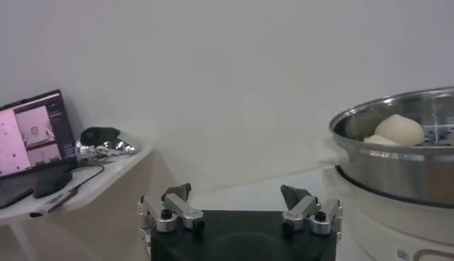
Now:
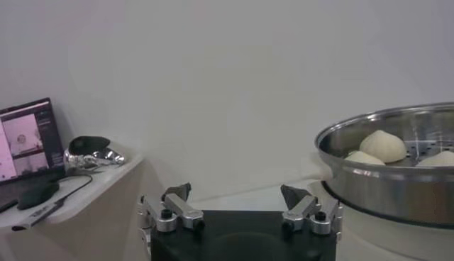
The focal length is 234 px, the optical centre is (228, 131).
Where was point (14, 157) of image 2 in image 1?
[27, 149]
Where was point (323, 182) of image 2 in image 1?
[337, 167]
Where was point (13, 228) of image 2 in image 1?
[30, 215]
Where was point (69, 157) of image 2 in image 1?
[81, 148]
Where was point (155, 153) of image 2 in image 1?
[165, 143]
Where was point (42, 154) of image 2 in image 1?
[55, 145]
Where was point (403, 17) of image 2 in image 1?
out of view
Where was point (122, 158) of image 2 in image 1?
[132, 148]
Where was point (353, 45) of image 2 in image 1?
[366, 28]
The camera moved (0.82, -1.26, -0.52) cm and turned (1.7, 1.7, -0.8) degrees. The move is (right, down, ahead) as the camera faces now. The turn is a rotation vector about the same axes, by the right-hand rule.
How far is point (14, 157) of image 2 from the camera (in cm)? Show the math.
In image 1: (27, 149)
Lens distortion: small
Without the rotation = (27, 149) rotated by (-1.7, -1.7, 0.8) degrees = (14, 154)
Disparity in y = 154 - 157 = -3 px, too small to triangulate
Estimated depth ~ 75.3 cm
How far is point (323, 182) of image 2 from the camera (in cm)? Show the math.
In image 1: (337, 167)
Lens distortion: small
Without the rotation = (337, 167) rotated by (-1.7, -1.7, 0.8) degrees = (329, 175)
Disparity in y = 175 - 182 = -7 px, too small to triangulate
Estimated depth ~ 40.2 cm
